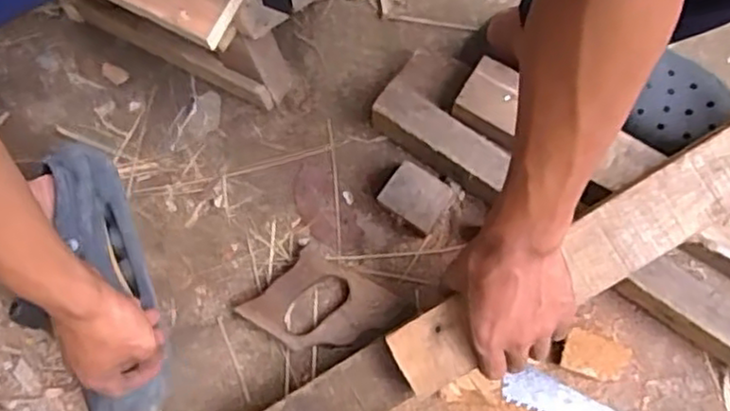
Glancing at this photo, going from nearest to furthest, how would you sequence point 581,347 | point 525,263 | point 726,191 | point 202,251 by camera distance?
point 525,263, point 726,191, point 581,347, point 202,251

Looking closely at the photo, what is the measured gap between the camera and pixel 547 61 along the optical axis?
0.367 m

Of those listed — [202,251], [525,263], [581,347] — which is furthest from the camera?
[202,251]

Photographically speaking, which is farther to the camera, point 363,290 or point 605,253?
point 363,290

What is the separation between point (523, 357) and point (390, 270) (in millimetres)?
191

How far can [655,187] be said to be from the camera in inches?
21.89

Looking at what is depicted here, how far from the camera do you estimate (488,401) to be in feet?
2.116

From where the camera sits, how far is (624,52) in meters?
0.337

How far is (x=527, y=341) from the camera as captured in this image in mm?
523

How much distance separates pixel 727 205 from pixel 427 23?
37.0cm

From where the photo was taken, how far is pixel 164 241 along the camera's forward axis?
2.407 ft

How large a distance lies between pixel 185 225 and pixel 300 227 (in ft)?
0.405

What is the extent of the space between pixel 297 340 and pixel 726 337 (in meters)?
0.398

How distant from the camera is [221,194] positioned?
0.730 m

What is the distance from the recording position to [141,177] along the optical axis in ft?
2.442

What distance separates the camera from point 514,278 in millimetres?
500

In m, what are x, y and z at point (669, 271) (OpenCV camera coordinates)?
(0.284, 0.061, 0.644)

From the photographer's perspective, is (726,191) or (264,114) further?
(264,114)

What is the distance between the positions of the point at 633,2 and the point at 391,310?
0.413 meters

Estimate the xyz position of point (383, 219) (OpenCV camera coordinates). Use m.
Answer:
(0.019, 0.014, 0.722)

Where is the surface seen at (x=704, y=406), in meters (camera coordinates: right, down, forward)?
(0.328, 0.194, 0.665)

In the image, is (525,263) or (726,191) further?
(726,191)

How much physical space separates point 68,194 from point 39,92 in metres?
0.224
